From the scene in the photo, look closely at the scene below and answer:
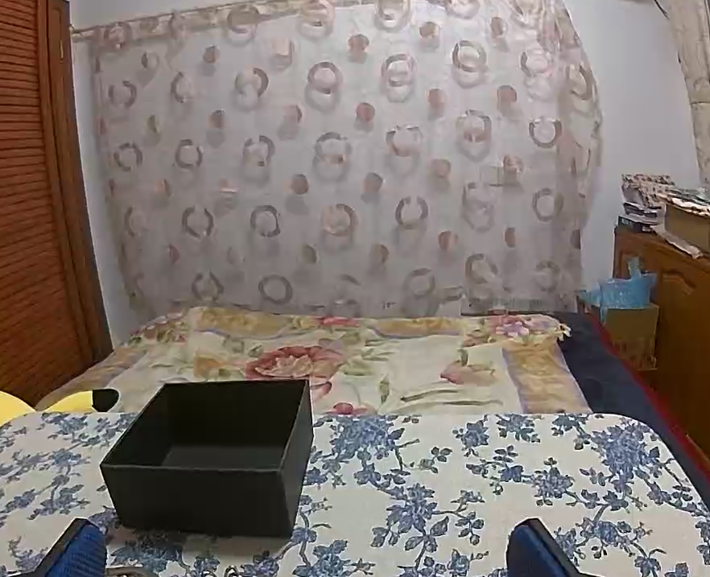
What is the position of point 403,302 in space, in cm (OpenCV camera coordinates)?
(22.3, 6.0, 227.8)

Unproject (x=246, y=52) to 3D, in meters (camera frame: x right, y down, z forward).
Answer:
(-0.453, -1.093, 2.043)

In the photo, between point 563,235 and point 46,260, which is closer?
point 46,260

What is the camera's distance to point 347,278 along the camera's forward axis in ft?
7.44

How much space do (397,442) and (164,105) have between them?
217.7 centimetres

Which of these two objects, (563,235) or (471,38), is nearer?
(471,38)

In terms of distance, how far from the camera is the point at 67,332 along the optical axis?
127.6cm

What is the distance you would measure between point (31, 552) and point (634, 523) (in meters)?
0.43

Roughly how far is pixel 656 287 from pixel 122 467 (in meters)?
2.00

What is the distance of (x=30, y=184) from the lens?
112.8cm

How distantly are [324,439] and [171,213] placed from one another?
2062 millimetres

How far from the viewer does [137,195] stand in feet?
7.24

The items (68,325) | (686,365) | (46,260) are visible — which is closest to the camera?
(46,260)

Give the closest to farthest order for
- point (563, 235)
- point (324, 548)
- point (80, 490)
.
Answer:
1. point (324, 548)
2. point (80, 490)
3. point (563, 235)

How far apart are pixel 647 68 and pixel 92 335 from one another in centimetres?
259.7

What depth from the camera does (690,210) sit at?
1438 millimetres

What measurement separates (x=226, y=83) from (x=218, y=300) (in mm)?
1038

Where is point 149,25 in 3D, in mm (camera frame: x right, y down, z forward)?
(-925, -1324, 2011)

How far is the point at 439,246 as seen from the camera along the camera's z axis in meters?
2.21

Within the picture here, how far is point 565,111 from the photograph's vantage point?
6.544 feet

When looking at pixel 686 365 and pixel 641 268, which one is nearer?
pixel 686 365

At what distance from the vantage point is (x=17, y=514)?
0.30 m

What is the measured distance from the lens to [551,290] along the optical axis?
2.19 meters
